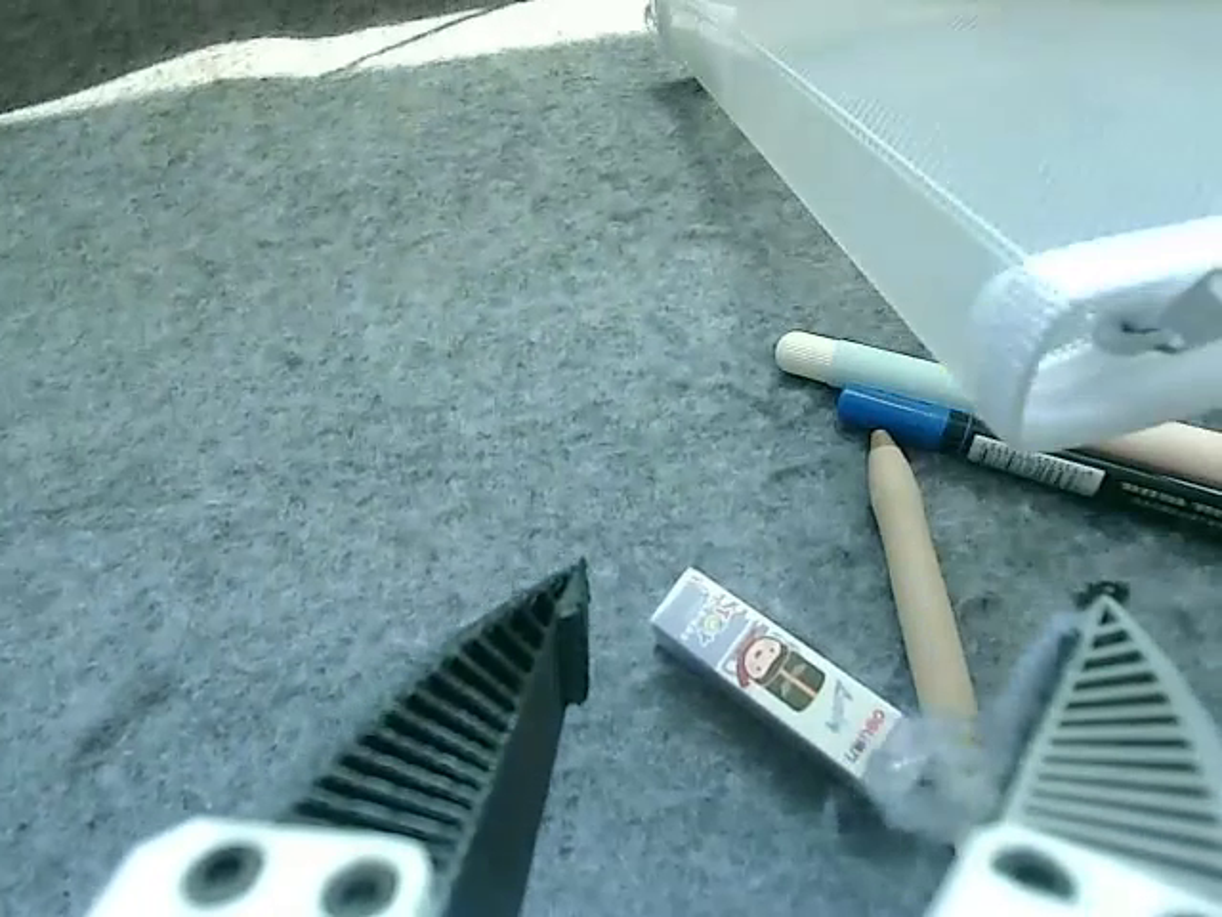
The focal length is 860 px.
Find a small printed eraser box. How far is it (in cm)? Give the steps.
Pixel: (774, 673)
Edges: (665, 598), (876, 747)
Size in pixels = √((876 − 665)² + (747 − 598)²) = 258 px
Physical size ≈ 5.0 cm
Depth = focal length × physical size / size in pixels = 860 × 5.0 / 258 = 16.7 cm
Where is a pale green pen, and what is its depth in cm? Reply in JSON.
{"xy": [860, 362], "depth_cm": 21.7}
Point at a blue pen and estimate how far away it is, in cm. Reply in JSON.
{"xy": [917, 423], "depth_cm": 20.7}
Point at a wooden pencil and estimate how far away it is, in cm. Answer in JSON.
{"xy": [921, 575], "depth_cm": 18.8}
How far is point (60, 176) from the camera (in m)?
0.312
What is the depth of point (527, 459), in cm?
22.5
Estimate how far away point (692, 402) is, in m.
0.227
